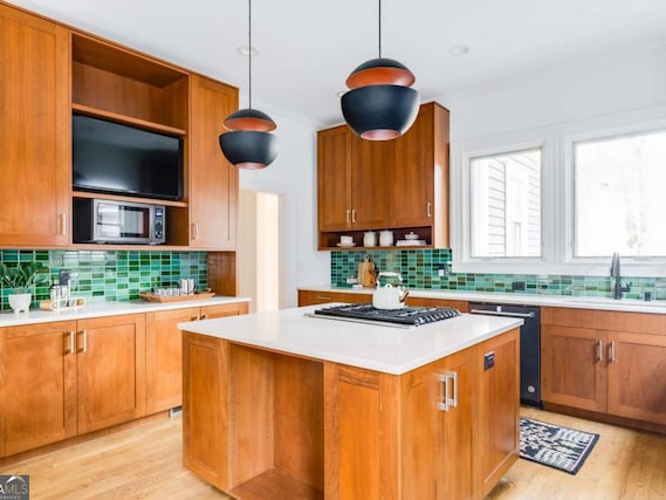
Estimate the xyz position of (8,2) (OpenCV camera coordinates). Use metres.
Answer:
(-1.90, -1.45, 2.61)

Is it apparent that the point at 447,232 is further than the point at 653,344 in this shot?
Yes

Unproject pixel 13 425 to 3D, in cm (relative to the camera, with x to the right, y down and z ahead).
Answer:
(-182, 100, 253)

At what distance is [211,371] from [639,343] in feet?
9.16

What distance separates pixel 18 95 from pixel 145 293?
1.59 m

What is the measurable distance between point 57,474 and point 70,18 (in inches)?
111

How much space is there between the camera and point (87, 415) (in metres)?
2.85

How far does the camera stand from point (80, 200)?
10.1ft

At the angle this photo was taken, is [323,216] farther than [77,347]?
Yes

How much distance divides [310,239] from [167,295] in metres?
2.01

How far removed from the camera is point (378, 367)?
150cm

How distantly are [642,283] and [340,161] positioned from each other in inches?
117

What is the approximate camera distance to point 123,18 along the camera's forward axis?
292cm

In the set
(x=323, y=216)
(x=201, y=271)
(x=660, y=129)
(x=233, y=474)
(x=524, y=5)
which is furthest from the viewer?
(x=323, y=216)

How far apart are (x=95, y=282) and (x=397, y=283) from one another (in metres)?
2.82

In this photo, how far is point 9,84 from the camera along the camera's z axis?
8.55 ft

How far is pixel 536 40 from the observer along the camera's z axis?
3227 mm

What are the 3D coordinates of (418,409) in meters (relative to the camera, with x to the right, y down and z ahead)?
(0.30, 0.57, 1.60)

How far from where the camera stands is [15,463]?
261cm

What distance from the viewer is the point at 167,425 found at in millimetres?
3206

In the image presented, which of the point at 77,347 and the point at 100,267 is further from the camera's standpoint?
the point at 100,267

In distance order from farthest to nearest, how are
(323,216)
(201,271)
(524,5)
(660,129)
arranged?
(323,216) → (201,271) → (660,129) → (524,5)

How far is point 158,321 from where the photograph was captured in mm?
3213
